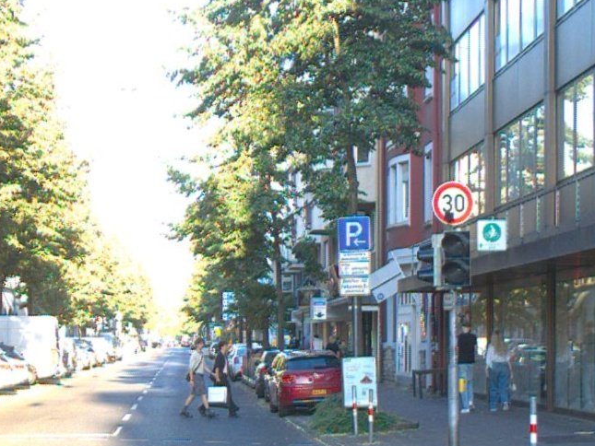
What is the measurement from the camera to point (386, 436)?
25.6 m

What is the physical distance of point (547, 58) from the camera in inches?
1214

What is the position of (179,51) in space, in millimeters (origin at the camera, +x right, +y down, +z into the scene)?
(-2342, -3216, 29481)

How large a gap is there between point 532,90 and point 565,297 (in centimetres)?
498

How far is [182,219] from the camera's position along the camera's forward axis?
54.6 meters

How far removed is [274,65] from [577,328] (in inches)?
301

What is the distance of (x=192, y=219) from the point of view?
51966 mm

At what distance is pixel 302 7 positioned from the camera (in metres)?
30.5

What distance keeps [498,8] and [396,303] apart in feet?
54.3

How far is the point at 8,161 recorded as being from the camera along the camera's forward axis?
40.7 metres

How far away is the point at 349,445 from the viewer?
24.2m

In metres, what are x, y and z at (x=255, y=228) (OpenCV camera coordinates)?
(-1.45, 0.18, 51.64)

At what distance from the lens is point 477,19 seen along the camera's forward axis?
39.2 m

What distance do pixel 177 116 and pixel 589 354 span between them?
9.86 m

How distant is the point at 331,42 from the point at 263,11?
6.67 ft

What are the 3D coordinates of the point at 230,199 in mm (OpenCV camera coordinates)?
(-2359, -765, 52052)

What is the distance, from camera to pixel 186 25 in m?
29.3
